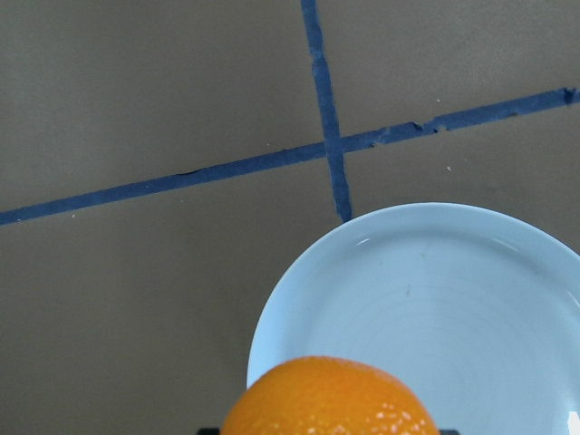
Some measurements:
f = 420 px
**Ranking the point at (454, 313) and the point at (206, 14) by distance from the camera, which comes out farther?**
point at (206, 14)

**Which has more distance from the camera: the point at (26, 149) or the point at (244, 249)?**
point at (26, 149)

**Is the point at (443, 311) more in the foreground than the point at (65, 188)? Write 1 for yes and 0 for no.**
1

